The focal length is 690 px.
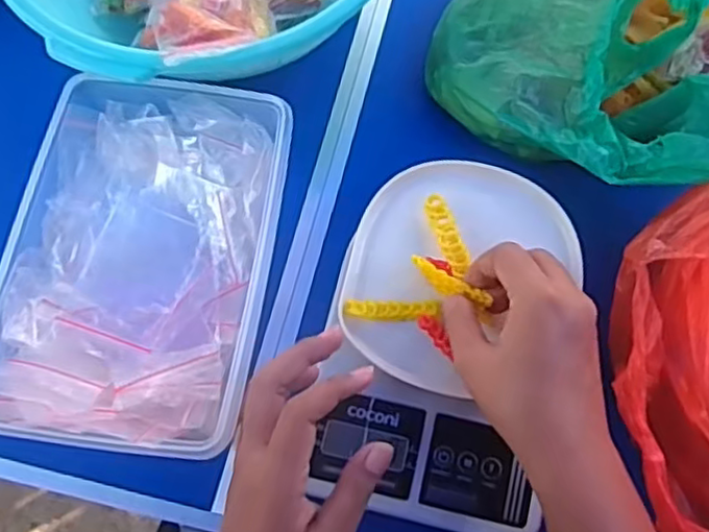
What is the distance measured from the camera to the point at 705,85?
0.474 meters

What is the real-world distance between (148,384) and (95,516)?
758mm

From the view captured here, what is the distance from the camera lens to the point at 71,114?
469 millimetres

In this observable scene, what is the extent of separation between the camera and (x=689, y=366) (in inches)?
16.03

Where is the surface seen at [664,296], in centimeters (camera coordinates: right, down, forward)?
(19.7, 1.9, 43.0)

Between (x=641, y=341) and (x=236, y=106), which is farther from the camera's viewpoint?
(x=236, y=106)

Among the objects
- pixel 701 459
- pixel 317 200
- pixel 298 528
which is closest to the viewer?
pixel 298 528

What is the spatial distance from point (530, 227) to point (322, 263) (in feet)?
0.488

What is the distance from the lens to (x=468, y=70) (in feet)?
1.632

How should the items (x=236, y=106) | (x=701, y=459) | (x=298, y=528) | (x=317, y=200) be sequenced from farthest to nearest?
(x=317, y=200), (x=236, y=106), (x=701, y=459), (x=298, y=528)

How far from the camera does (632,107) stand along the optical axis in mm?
499

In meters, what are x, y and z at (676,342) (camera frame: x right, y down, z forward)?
(0.197, 0.047, 0.417)

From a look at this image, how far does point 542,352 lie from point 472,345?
0.125 feet

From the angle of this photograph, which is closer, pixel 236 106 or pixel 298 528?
pixel 298 528

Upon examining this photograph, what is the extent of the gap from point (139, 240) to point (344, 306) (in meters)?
0.140

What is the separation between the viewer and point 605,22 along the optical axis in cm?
45.9

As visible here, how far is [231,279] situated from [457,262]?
0.145m

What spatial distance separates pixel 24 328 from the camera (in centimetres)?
42.9

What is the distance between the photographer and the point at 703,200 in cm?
41.6

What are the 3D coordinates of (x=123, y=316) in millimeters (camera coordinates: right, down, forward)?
(-143, 31, 438)

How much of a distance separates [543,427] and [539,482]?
0.093 feet

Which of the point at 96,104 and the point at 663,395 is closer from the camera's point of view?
the point at 663,395

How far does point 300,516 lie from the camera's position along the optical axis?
0.371m
